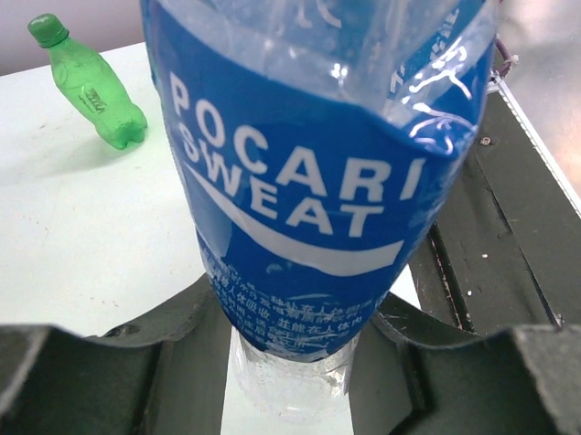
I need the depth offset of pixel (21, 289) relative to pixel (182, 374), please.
~12.2 in
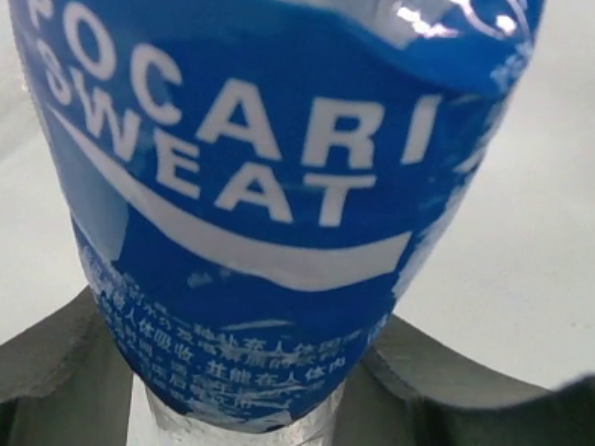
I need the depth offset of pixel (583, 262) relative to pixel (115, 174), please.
~12.5 in
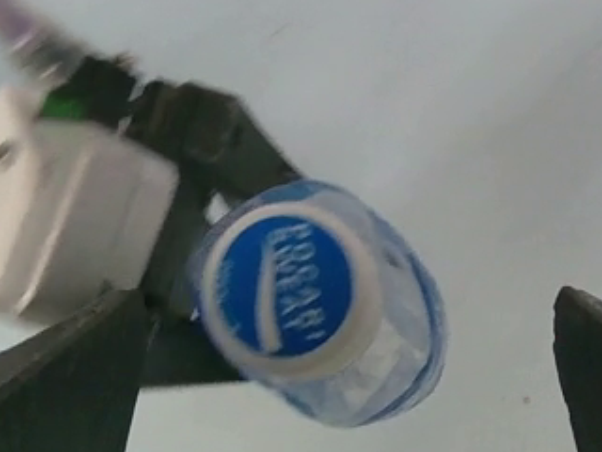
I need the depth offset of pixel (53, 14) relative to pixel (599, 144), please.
~5.6 in
